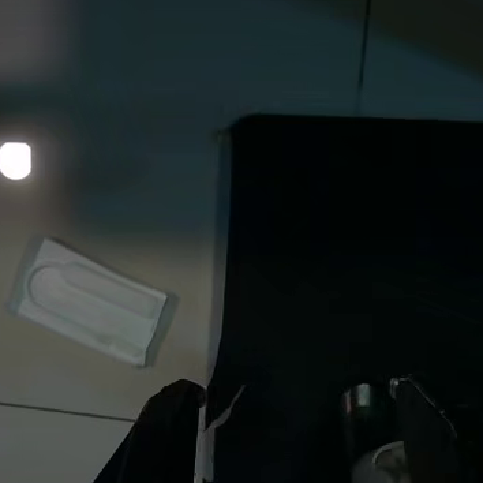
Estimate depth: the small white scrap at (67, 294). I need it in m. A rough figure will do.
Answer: approximately 0.69 metres
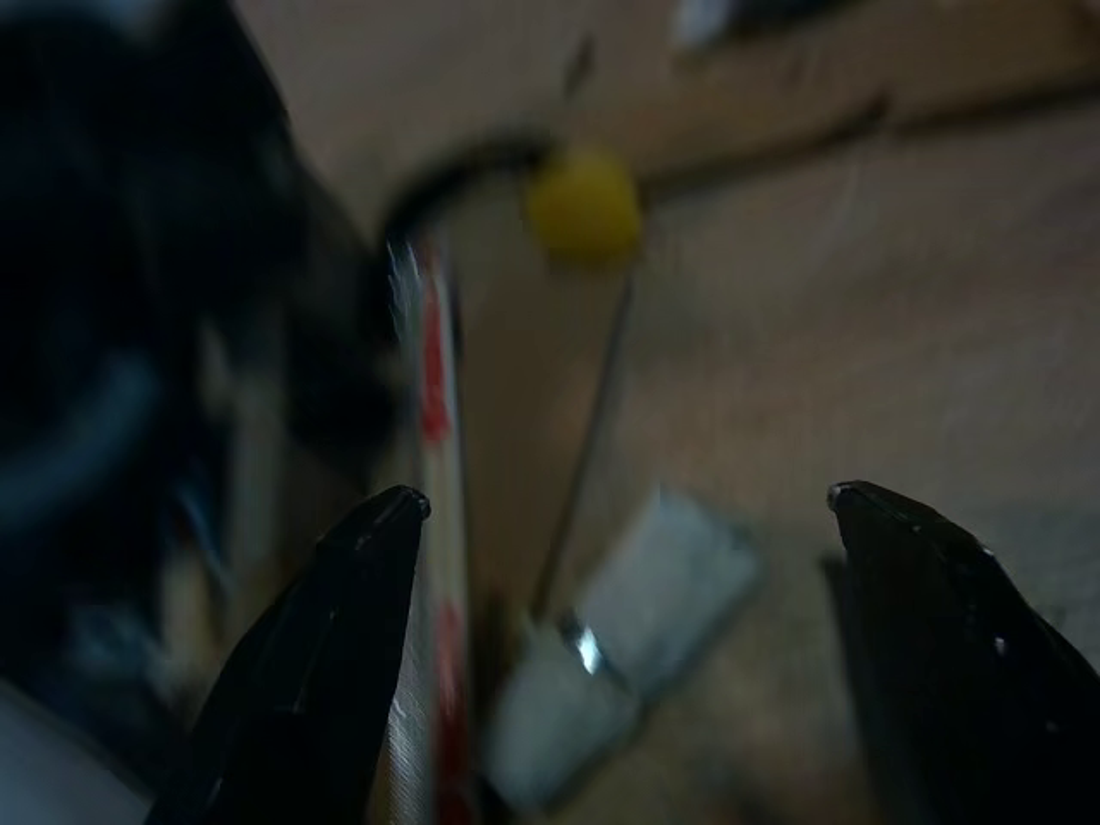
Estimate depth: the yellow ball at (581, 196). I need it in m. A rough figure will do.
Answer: approximately 0.18 metres
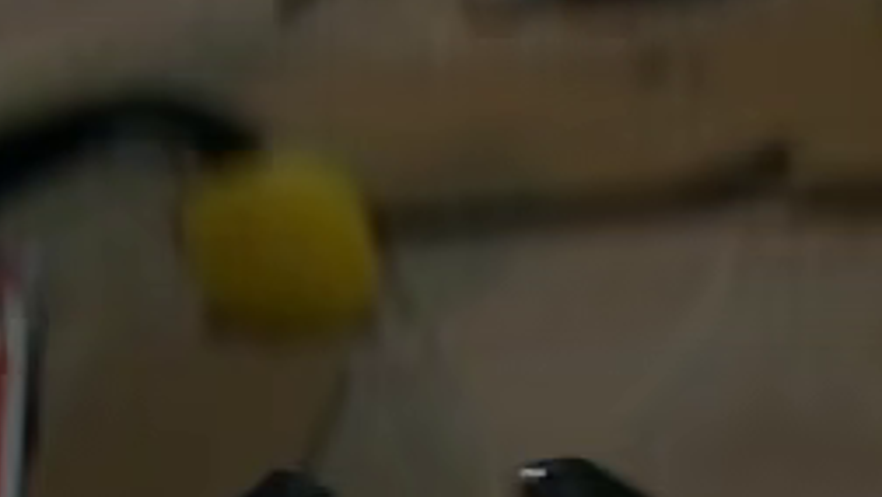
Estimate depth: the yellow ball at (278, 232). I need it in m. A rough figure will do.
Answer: approximately 0.22 metres
